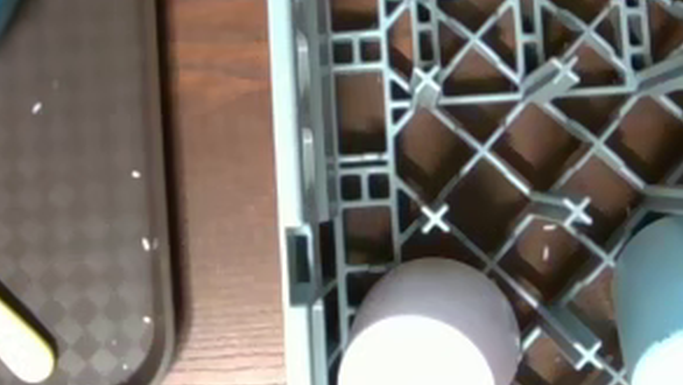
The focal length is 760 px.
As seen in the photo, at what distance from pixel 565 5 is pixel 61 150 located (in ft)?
0.882

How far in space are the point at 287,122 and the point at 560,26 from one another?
0.521 feet

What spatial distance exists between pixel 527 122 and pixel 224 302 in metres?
0.177

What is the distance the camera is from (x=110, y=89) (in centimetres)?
39.4

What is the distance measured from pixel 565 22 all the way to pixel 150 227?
0.761ft

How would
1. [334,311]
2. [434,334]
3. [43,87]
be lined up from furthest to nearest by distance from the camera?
[43,87], [334,311], [434,334]

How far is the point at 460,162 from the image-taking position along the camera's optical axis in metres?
0.375

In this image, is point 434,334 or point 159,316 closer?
point 434,334

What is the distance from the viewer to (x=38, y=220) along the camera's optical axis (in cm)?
39.9

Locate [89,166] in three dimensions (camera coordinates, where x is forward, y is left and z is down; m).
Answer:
(0.396, 0.133, -0.014)

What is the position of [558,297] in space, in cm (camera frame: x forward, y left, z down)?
(37.2, -10.4, 4.9)

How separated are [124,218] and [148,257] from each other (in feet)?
0.079

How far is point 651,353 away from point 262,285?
18.8cm

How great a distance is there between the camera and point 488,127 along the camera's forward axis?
372 millimetres

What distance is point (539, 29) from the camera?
0.361 m

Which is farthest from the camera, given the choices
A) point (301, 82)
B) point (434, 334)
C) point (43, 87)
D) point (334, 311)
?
point (43, 87)

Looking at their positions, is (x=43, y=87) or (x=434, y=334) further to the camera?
(x=43, y=87)

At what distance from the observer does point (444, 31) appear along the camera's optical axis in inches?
14.60

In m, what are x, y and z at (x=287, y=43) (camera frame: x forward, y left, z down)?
(0.289, 0.021, -0.058)

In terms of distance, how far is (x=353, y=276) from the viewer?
37.5 centimetres

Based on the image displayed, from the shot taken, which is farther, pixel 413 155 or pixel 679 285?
pixel 413 155

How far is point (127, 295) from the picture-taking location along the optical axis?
1.298 feet

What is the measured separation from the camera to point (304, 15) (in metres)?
0.314
